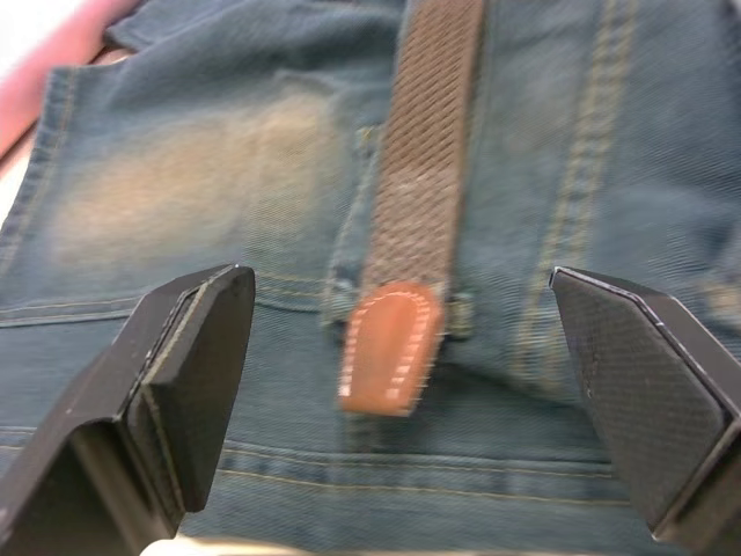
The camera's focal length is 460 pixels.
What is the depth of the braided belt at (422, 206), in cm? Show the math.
True size ≈ 2.7 cm
Endpoints: (375, 201), (459, 211)
Apparent size = √((459 − 375)² + (211 − 201)²) = 85 px
Distance from the camera = focal length × true size ÷ apparent size = 460 × 2.7 ÷ 85 = 14.6 cm
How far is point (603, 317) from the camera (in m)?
0.083
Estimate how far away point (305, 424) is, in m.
0.143
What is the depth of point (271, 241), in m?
0.179
